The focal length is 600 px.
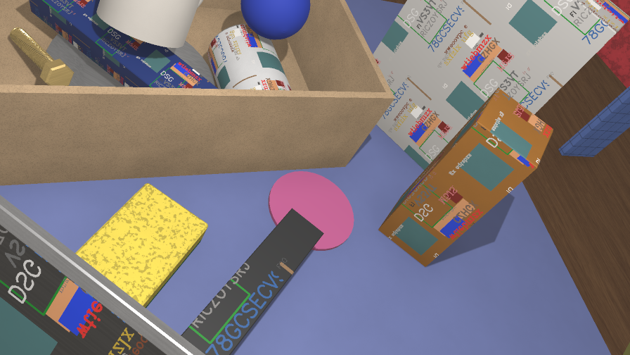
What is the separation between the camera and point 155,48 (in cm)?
59.5

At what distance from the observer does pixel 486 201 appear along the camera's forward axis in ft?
1.853

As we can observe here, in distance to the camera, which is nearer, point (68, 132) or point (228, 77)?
point (68, 132)

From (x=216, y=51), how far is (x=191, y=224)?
0.212 m

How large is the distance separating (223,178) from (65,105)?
192 millimetres

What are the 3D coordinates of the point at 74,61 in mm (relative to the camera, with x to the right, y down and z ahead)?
(-247, -119, 613)

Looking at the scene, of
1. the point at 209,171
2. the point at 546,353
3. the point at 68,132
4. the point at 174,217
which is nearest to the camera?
the point at 68,132

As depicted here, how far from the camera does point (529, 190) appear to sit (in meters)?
2.345

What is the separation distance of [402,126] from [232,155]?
0.239 metres

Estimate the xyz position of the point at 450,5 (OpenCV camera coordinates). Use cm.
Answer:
(14.2, -18.0, 62.8)

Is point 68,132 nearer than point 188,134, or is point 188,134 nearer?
point 68,132

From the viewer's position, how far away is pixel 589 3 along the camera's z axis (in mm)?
556

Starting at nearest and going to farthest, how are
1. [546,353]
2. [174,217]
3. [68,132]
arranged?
[68,132], [174,217], [546,353]

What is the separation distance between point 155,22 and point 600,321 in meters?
2.012

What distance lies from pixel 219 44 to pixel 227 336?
32.2 cm

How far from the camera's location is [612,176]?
2.638 meters

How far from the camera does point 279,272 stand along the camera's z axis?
20.68 inches

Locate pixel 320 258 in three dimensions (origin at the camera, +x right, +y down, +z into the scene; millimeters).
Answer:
(5, 82, 606)

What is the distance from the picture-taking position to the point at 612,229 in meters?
2.411

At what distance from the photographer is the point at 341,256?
0.618 meters

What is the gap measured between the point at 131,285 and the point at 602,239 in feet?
7.441

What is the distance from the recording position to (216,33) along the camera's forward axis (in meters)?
0.739
